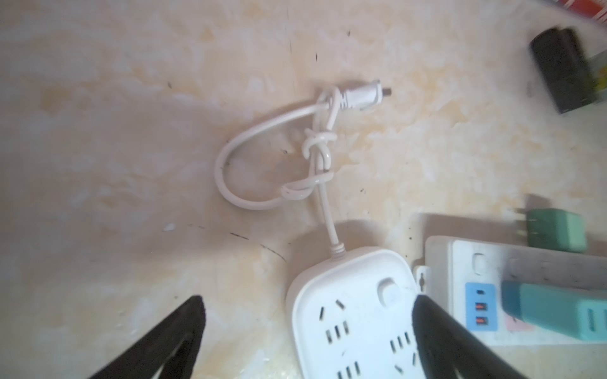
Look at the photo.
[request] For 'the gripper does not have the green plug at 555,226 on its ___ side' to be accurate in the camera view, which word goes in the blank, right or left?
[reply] left
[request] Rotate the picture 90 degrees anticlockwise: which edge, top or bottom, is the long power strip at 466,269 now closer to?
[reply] top
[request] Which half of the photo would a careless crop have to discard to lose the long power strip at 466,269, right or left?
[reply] right
